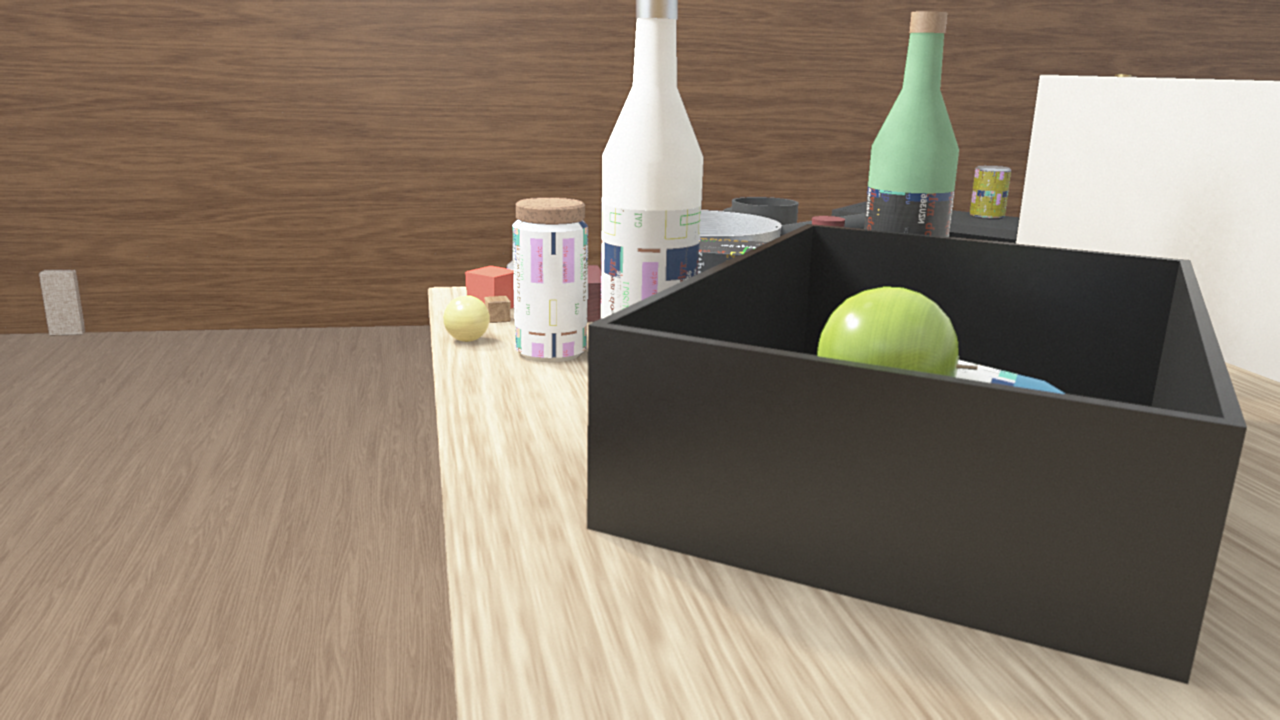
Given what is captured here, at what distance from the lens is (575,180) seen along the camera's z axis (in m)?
3.686

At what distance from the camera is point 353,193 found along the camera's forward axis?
356.6 cm

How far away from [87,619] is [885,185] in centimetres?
167.4

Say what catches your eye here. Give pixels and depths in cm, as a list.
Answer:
- jar [550,279]: 80.6 cm
- block [490,283]: 98.3 cm

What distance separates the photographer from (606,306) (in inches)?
29.06

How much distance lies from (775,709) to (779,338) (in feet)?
1.446

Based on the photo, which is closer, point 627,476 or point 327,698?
point 627,476

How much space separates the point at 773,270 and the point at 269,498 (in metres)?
1.849

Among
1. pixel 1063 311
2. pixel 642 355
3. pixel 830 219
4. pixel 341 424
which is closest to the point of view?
pixel 642 355

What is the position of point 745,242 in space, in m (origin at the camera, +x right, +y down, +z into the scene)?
(0.098, -0.109, 0.880)

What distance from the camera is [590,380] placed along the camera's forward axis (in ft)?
1.673

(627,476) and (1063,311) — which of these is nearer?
(627,476)

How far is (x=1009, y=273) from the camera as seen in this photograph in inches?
30.45

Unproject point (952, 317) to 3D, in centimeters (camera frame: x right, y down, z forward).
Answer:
(26.5, -3.6, 80.3)

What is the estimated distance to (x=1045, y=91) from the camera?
1193mm

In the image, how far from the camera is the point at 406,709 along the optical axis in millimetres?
1539

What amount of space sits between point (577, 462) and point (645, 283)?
158mm

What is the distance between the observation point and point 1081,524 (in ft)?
1.361
